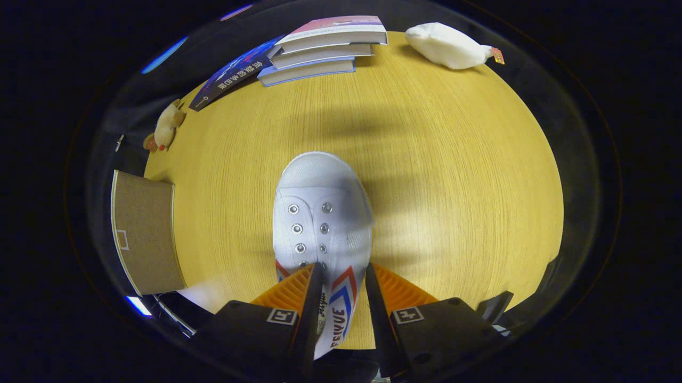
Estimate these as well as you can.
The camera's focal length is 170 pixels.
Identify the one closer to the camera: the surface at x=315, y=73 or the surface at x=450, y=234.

surface at x=450, y=234

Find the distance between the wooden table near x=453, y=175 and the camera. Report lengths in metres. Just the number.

0.166

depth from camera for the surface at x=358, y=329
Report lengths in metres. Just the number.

0.158

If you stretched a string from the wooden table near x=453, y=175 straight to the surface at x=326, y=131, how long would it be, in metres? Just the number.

0.158

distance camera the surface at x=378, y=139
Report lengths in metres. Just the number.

0.184

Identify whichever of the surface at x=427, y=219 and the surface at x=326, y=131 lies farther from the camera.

surface at x=326, y=131

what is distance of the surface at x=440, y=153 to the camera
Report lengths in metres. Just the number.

0.171

